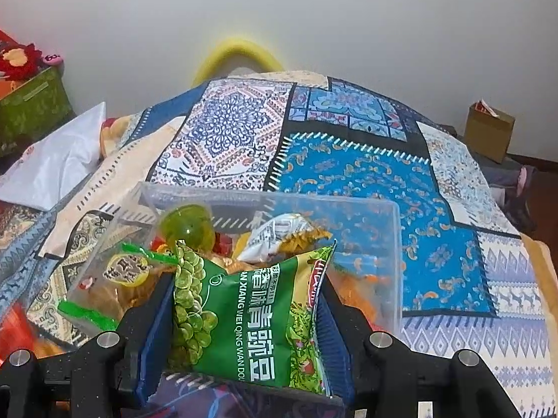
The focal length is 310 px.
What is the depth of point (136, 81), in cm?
137.9
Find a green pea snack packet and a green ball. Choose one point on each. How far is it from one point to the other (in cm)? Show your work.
Green pea snack packet: pixel (250, 315), depth: about 10.2 cm
Green ball: pixel (186, 224), depth: about 27.3 cm
Difference in the image plane: about 5.6 cm
Depth difference = 27.3 - 10.2 = 17.1 cm
Distance = sqrt(difference in the image plane^2 + depth difference^2) = sqrt(5.6^2 + 17.1^2) = 18.0 cm
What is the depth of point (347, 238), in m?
0.293
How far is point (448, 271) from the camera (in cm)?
25.0
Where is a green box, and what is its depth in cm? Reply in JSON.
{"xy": [19, 120], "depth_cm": 114.8}
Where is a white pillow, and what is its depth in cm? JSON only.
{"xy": [55, 164], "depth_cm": 77.2}
